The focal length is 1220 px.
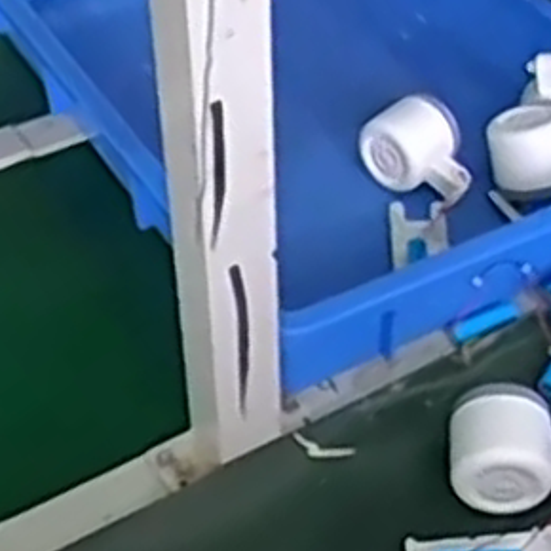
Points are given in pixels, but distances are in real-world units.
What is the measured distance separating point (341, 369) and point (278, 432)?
75 millimetres

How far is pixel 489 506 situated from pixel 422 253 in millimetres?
207

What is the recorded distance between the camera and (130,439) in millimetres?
770

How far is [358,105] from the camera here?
101.9 cm

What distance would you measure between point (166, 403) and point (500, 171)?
0.996 feet

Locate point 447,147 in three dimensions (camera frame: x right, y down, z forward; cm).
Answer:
(12.7, -9.5, 89.5)

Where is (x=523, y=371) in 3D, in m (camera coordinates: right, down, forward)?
(0.162, 0.063, 0.785)

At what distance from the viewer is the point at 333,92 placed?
1.06m

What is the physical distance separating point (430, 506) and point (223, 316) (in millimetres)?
170

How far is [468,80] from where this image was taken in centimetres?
102.1

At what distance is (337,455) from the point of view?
72.7cm

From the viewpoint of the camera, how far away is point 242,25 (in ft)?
1.73

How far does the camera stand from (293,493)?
27.61 inches

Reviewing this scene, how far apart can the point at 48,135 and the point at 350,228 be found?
0.858 ft

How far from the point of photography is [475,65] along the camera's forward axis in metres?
1.03

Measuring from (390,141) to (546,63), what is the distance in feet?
0.44

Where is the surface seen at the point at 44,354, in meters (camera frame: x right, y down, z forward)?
(-0.165, 0.057, 0.902)

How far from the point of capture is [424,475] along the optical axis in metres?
0.71
